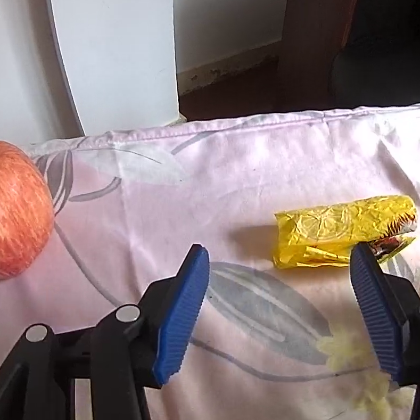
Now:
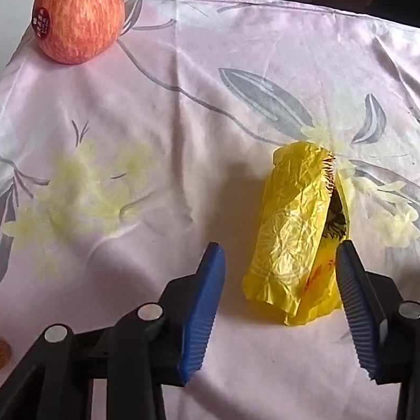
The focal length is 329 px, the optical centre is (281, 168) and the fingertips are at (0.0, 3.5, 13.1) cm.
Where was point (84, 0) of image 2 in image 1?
out of view
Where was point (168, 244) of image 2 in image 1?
out of view
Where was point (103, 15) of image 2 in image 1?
[19, 224]
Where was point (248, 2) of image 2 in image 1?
[210, 130]
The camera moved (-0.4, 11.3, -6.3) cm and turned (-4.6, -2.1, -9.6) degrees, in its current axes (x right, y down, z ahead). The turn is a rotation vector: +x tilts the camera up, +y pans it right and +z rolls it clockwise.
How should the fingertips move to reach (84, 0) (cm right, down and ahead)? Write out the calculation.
Same point in image 1: out of view, so can't triangulate
Depth by eye: about 18.7 cm
Right of the camera: about -14.6 cm
Down from the camera: about -12.4 cm
From the fingertips = (right, down, depth) - fingertips = (-14.6, -12.4, 18.7) - (0.0, 3.5, 13.1) = (-14.6, -15.9, 5.6) cm
Would the fingertips close on that exact spot? no
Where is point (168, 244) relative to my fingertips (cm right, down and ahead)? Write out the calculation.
Same point in image 1: out of view, so can't triangulate
Depth by eye: about 15.6 cm
Right of the camera: about -5.7 cm
Down from the camera: about 3.8 cm
From the fingertips = (right, down, depth) - fingertips = (-5.7, 3.8, 15.6) - (0.0, 3.5, 13.1) = (-5.7, 0.3, 2.5) cm
Would the fingertips close on that exact spot? no
